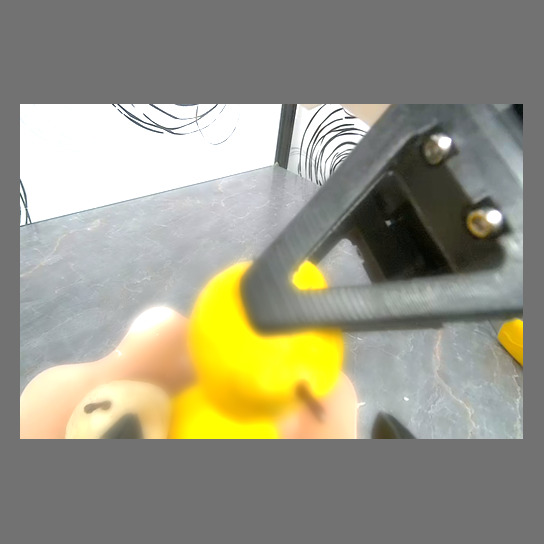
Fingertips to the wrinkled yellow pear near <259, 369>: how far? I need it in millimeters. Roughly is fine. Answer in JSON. {"value_mm": 25}
